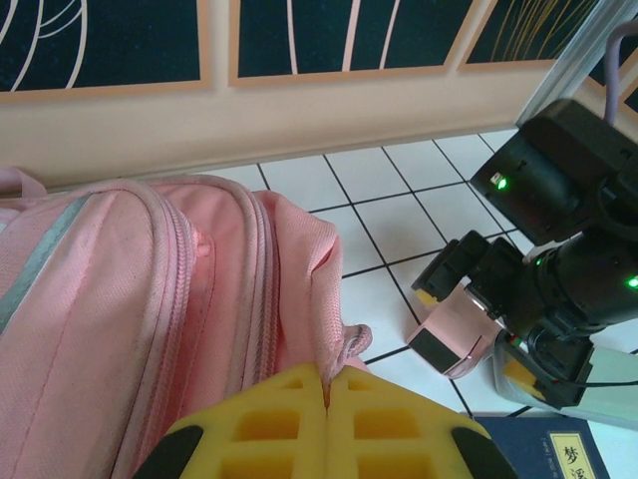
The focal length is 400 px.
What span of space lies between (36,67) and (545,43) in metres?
0.697

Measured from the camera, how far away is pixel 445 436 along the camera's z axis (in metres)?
0.062

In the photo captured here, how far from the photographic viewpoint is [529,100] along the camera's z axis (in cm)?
73.2

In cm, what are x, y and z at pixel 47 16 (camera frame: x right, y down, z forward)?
(-23.6, -19.6, 34.1)

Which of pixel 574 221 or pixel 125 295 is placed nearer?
pixel 125 295

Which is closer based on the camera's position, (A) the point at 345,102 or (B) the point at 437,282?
(B) the point at 437,282

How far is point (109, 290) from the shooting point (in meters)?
0.135

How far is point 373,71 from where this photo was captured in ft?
1.746

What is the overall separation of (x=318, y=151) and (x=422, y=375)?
1.127ft

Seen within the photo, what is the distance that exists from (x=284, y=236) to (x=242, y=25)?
1.229 feet

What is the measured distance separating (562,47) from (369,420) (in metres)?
0.788

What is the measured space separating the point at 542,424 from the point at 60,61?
590 millimetres

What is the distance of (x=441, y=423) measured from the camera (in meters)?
0.065

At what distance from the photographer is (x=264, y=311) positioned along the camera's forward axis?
0.121 metres

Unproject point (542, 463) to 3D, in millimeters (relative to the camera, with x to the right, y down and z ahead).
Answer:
(213, 209, 368)

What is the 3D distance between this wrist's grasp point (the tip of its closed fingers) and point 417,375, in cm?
34.3

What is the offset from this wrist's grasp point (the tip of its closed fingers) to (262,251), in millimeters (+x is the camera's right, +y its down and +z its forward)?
(-19, -31, 35)

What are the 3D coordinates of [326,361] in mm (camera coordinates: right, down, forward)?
(2, 26, 84)

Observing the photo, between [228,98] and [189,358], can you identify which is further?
[228,98]

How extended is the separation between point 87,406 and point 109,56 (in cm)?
37.9

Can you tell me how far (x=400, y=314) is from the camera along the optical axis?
44.4 centimetres

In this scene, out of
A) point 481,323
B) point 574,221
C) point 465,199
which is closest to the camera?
point 574,221

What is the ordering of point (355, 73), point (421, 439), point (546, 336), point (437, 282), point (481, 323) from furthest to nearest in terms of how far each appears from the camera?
point (355, 73), point (481, 323), point (437, 282), point (546, 336), point (421, 439)

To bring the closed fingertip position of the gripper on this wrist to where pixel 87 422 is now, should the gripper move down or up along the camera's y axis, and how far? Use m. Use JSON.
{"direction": "down", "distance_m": 0.021}

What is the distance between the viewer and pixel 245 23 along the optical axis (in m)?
0.414

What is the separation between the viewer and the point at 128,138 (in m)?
0.463

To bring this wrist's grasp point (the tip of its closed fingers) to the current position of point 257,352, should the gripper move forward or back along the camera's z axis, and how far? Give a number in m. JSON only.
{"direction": "forward", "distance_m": 0.022}
